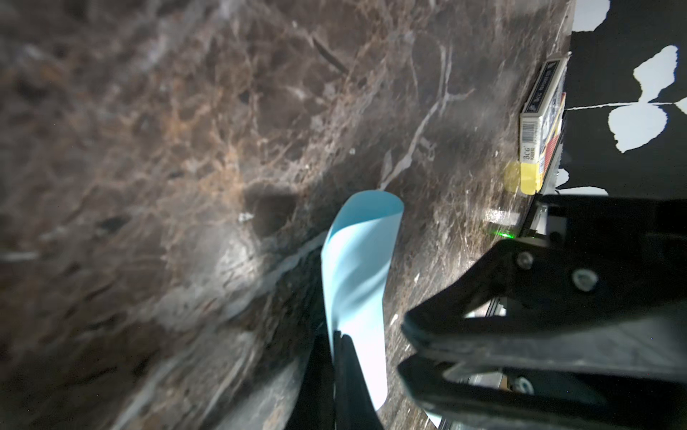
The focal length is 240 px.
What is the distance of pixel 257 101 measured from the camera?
0.212ft

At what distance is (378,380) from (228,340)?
9.7cm

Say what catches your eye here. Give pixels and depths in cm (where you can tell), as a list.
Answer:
- marble (186, 148): 5.6 cm
- small blue paper (359, 268)

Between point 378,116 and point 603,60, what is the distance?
61.0 cm

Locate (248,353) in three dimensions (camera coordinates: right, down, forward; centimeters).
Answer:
(-2.9, 4.4, 7.9)

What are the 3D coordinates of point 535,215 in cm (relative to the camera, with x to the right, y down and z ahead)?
(34.2, 1.2, 41.5)

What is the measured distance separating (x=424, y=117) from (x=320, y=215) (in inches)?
3.08

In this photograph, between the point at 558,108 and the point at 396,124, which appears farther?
the point at 558,108

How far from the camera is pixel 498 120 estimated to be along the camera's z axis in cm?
21.1

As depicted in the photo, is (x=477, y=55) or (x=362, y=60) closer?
(x=362, y=60)

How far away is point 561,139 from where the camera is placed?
53.8 centimetres

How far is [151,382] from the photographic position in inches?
2.37

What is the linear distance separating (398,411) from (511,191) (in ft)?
0.87

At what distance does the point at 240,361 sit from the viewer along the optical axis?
77mm

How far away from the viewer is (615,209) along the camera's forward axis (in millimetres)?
86

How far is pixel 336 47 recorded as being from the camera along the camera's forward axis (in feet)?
0.26

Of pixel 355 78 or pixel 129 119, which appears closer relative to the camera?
pixel 129 119

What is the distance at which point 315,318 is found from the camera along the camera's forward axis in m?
0.10
